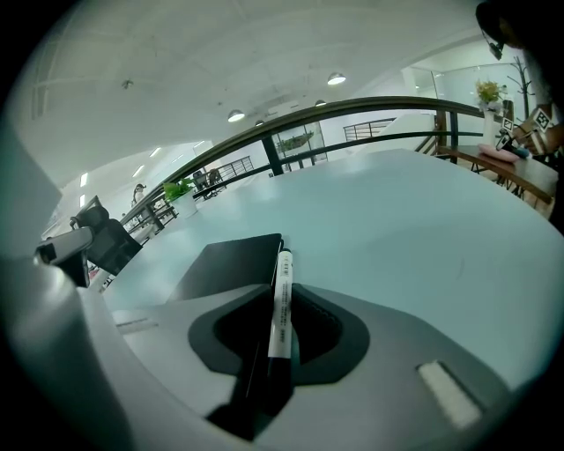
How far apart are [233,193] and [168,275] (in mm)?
465

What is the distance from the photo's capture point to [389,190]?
211mm

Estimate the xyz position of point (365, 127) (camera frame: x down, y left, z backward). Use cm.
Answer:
(-361.0, -320.8, -407.6)

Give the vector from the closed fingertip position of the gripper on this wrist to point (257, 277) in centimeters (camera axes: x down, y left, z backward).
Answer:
(0.7, 1.9, -2.7)

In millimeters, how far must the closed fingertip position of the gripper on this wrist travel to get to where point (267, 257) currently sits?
50

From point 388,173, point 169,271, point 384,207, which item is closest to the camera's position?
point 384,207

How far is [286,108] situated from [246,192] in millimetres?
6449

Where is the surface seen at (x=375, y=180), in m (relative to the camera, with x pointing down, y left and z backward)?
(-0.092, -0.214, -0.265)

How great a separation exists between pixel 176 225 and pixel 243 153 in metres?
6.890

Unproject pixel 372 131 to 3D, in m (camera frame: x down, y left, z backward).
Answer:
(-3.296, -3.336, -3.877)

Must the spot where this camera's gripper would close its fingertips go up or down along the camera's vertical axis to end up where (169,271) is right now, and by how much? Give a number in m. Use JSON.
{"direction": "down", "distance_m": 0.055}

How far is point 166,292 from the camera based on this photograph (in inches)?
6.71

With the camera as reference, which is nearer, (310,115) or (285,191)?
(285,191)

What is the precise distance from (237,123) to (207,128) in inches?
75.46

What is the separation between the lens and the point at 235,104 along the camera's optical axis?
4.129m

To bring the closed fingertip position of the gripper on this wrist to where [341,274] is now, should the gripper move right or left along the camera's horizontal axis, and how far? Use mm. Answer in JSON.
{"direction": "right", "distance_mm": 66}

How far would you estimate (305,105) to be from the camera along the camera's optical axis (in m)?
4.717

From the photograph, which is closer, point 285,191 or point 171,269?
point 171,269

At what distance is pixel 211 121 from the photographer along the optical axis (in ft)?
12.578

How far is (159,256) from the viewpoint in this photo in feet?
0.980

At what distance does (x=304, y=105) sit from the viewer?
15.477 ft

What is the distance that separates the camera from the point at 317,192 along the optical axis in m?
0.307

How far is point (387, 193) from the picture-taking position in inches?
8.20

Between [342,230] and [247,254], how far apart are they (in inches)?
5.21

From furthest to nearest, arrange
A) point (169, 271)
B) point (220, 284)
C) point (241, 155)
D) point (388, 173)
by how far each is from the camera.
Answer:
point (241, 155), point (388, 173), point (169, 271), point (220, 284)

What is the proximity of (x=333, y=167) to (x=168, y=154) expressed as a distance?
7236mm

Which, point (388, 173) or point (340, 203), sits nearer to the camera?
point (340, 203)
